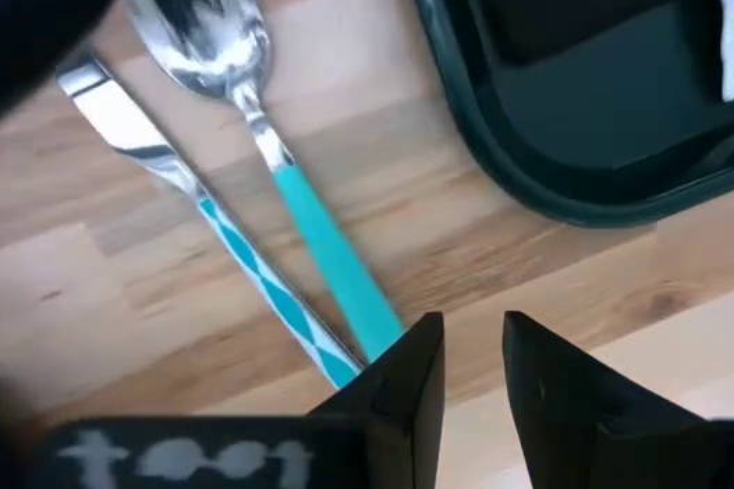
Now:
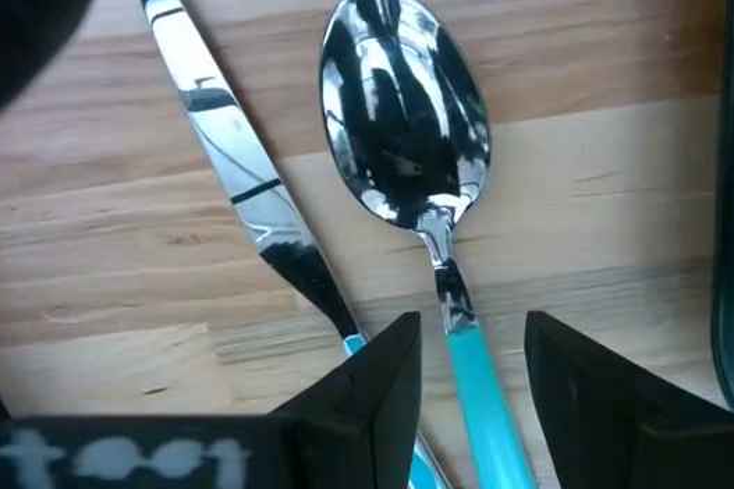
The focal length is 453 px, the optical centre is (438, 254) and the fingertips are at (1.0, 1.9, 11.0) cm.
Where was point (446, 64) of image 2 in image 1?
out of view
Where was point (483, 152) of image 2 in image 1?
[261, 25]
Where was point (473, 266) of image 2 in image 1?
[282, 123]
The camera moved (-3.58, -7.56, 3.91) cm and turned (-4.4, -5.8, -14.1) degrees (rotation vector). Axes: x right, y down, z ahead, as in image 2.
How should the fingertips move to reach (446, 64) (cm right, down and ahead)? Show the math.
Same point in image 1: out of view, so can't triangulate
Estimated depth ≈ 10.7 cm
Right of the camera = (x − centre x) × depth ÷ focal length = (446 − 438) × 10.7 ÷ 453 = 0.2 cm
Down from the camera = (y − centre y) × depth ÷ focal length = (64 − 254) × 10.7 ÷ 453 = -4.5 cm
Offset = (right, down, depth) − fingertips = (0.2, -4.5, 10.7) − (1.0, 1.9, 11.0) = (-0.8, -6.4, -0.3) cm
Between the fingers? no
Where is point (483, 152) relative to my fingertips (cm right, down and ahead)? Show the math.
Same point in image 1: (261, 25)
Lens distortion: small
Without the rotation = (261, 25) rotated by (4.4, 5.8, 14.1) degrees = (370, -45)
Parallax in y = -45 − 152 = -197 px
Pixels from centre = -45 − 254 = -299 px
Depth = (focal length × move down − pixels from centre × move ahead) ÷ parallax = (453 × (-7.56) − (-299) × 3.91) ÷ (-197) = (-3424.68 − (-1169.09)) ÷ (-197) = -2255.59 ÷ (-197) = 11.4 cm
Right of the camera = (x − centre x) × depth ÷ focal length = (483 − 438) × 11.4 ÷ 453 = 1.1 cm
Down from the camera = (y − centre y) × depth ÷ focal length = (152 − 254) × 11.4 ÷ 453 = -2.6 cm
Offset = (right, down, depth) − fingertips = (1.1, -2.6, 11.4) − (1.0, 1.9, 11.0) = (0.1, -4.5, 0.4) cm
Between the fingers? no
